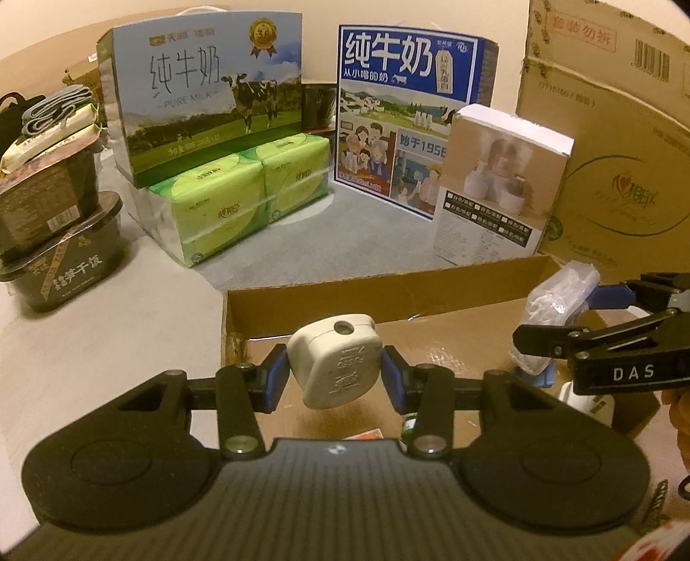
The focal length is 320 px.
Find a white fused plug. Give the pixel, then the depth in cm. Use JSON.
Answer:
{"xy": [339, 360], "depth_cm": 13.2}

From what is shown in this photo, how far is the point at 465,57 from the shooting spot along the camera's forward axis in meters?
0.300

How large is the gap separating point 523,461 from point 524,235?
0.306 meters

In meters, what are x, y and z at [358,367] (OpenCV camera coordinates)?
(0.009, 0.042, 0.139)

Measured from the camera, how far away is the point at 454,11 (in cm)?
68.9

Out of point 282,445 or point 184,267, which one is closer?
point 282,445

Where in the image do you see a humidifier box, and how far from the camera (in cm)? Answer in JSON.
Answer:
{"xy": [500, 181], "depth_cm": 28.9}

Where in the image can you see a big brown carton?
[613, 143]

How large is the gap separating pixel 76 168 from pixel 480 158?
1.425 feet

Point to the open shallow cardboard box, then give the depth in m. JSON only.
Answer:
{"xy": [388, 298], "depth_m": 0.280}

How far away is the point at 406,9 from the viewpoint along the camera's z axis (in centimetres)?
78.9

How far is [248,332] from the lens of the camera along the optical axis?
10.62 inches

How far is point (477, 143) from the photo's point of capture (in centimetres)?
28.7

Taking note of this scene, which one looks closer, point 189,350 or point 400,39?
point 189,350

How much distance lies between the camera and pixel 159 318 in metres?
0.294

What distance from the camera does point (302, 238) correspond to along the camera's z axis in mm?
408

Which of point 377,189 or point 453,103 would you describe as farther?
point 377,189

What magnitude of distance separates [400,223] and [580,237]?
0.270 m

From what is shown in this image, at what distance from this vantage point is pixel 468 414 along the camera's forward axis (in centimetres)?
22.7

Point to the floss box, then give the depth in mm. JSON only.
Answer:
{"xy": [556, 302], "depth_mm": 155}

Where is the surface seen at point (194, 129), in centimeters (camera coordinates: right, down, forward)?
(-17.1, -17.4, 33.3)

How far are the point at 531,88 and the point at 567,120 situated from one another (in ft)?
0.206
